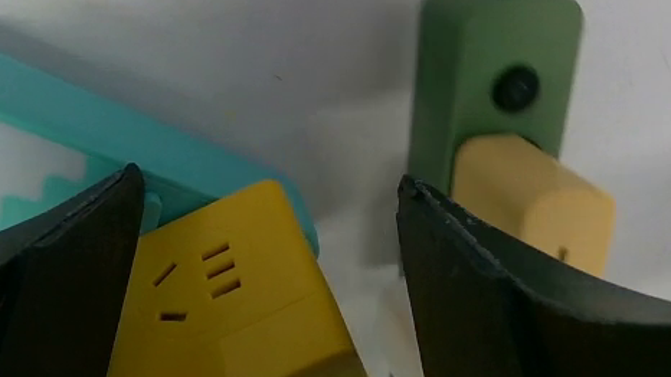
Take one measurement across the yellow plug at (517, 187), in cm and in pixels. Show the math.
Actual size: about 5.1 cm
Edges: (458, 155), (611, 238)
Size in pixels = sqrt((611 - 458)^2 + (238 - 155)^2) = 174 px
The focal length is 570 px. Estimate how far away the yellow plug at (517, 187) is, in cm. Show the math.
Depth = focal length * actual size / size in pixels = 570 * 5.1 / 174 = 16.7 cm
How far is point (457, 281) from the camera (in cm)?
9.7
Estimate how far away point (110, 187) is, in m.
0.13
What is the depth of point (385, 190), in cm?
22.2
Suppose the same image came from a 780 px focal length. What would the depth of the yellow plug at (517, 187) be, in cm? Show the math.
Depth = focal length * actual size / size in pixels = 780 * 5.1 / 174 = 22.9 cm
